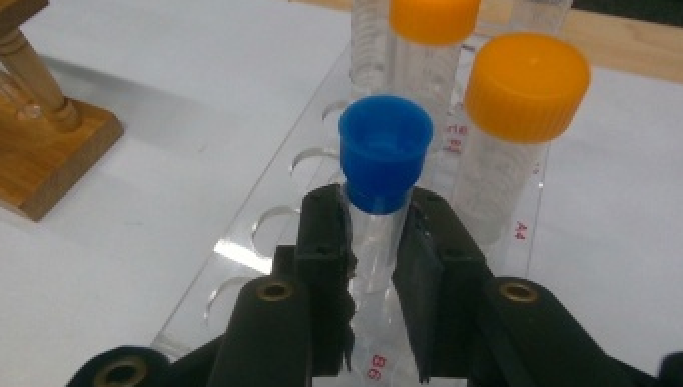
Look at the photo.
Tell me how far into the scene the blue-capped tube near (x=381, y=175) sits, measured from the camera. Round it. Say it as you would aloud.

seven centimetres

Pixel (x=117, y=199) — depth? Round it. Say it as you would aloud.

twenty-two centimetres

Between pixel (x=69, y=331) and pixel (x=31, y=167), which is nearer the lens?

pixel (x=69, y=331)

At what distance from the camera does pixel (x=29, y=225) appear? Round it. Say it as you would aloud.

twenty-one centimetres

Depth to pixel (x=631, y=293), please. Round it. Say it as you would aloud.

eighteen centimetres

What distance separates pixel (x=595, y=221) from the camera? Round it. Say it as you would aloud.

twenty centimetres

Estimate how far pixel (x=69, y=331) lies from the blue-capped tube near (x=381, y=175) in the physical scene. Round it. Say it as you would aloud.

seventeen centimetres

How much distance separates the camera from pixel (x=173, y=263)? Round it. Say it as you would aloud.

nineteen centimetres

